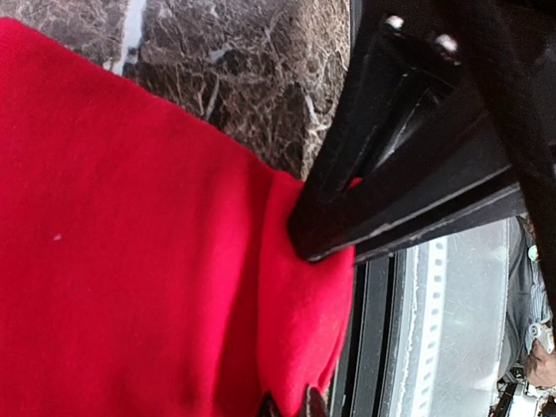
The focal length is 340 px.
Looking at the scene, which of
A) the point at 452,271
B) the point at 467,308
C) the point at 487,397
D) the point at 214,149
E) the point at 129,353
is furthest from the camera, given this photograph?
the point at 487,397

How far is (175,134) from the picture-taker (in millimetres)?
80

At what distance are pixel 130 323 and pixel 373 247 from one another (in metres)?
0.061

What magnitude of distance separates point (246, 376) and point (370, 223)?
0.056 meters

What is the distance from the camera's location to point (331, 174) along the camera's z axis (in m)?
0.086

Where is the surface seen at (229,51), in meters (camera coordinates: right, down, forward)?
(-0.015, -0.049, 0.098)

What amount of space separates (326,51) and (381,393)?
16.9 cm

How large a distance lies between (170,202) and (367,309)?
0.339 feet

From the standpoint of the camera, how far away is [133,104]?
7.2 cm

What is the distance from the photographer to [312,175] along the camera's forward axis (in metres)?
0.090

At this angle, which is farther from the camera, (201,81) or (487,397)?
(487,397)

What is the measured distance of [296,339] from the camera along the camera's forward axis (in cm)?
7.9

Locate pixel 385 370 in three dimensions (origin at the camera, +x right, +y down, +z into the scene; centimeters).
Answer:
(5.6, 8.4, 15.8)

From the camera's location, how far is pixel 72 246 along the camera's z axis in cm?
6.1

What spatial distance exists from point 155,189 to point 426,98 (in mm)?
76

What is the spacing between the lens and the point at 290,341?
79mm

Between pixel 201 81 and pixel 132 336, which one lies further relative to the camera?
pixel 201 81

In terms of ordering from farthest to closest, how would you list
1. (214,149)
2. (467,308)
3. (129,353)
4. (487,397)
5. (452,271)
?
(487,397)
(467,308)
(452,271)
(214,149)
(129,353)

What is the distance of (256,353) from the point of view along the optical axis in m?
0.092

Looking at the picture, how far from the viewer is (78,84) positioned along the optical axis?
6.3 cm

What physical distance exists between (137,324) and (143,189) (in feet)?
0.101

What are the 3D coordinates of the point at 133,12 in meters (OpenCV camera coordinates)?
(-0.038, -0.052, 0.075)

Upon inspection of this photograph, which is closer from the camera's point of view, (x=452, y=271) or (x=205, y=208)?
(x=205, y=208)
